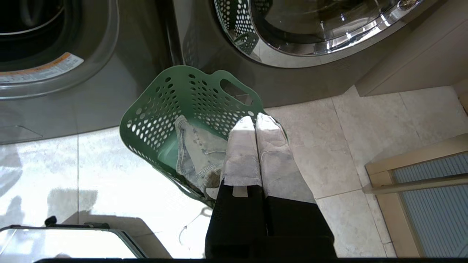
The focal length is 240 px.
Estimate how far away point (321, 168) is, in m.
0.90
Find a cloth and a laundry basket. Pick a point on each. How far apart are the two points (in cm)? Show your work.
Cloth: at (202, 146), depth ≈ 77.2 cm
Laundry basket: at (184, 92), depth ≈ 73.0 cm
Difference in the image plane ≈ 17.7 cm
Depth difference = 77.2 - 73.0 = 4.2 cm
Distance = √(difference in the image plane² + depth difference²) = √(17.7² + 4.2²) = 18.2 cm
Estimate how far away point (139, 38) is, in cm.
52.3
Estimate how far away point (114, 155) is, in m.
0.83
